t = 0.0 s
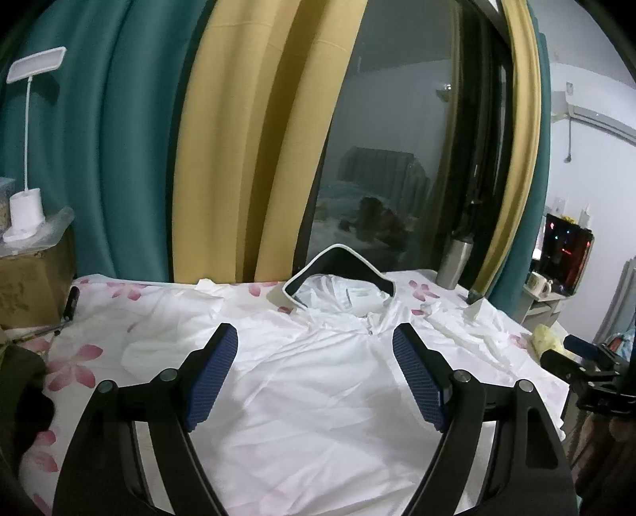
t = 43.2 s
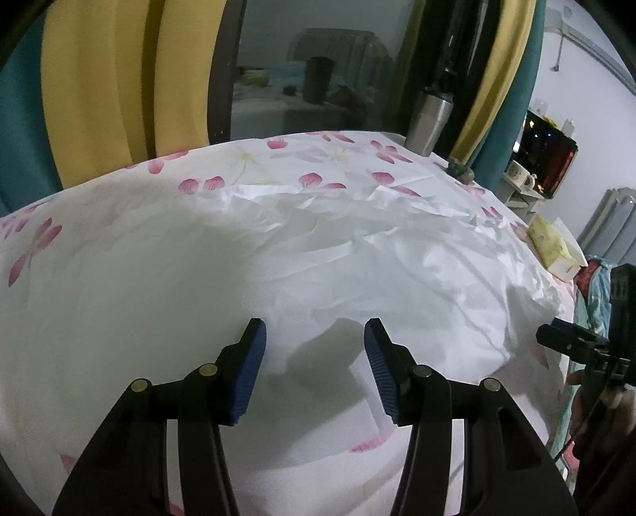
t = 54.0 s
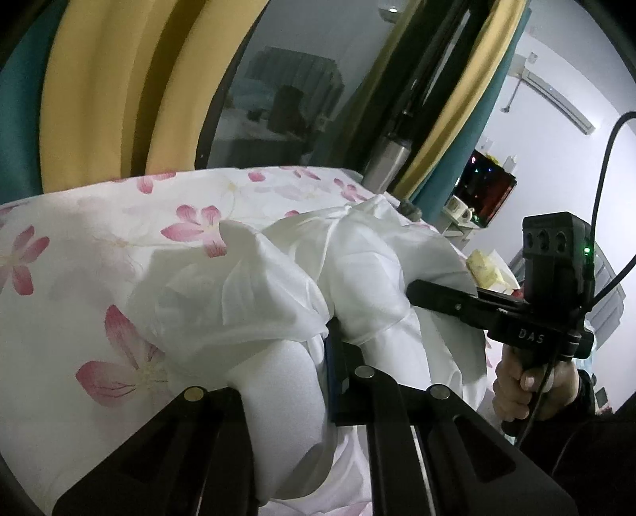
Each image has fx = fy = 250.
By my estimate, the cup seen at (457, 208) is 993 millimeters from the camera.
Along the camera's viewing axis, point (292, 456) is 62 millimeters out.
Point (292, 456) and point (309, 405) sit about 20 millimeters from each other.
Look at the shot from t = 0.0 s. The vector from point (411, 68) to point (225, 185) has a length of 1022 millimeters.
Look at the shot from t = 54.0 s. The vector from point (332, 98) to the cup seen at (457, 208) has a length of 746 millimeters.
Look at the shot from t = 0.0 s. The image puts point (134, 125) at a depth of 263 millimeters.
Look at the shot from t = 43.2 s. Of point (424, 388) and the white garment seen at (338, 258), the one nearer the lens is point (424, 388).
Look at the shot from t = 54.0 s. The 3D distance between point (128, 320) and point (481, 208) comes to 1956 millimeters.
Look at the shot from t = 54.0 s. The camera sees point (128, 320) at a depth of 144 millimeters.
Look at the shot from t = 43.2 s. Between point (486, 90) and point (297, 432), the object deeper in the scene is point (486, 90).
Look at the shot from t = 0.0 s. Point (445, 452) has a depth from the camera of 41 millimeters.
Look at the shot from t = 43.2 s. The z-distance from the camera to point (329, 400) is 108 millimeters.
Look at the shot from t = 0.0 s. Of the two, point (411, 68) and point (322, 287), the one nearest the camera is point (322, 287).
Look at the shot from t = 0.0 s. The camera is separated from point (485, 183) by 883 millimeters.
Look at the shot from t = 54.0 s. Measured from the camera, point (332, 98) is 859 millimeters away.
